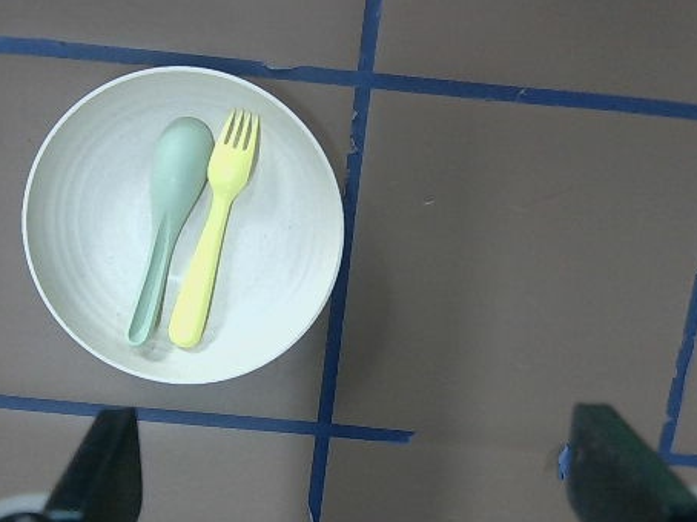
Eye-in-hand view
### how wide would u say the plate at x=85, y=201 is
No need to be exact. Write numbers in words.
Nineteen centimetres.

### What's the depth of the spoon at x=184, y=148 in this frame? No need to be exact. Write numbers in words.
Forty-four centimetres.

